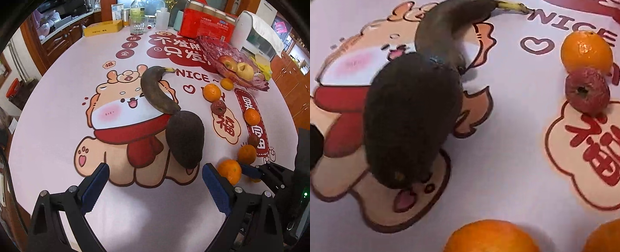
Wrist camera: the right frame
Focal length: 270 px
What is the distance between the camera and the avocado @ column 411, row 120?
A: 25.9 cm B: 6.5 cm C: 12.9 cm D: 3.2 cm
C
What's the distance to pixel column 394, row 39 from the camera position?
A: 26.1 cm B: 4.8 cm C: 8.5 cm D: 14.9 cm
A
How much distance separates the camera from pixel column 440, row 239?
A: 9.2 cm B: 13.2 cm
B
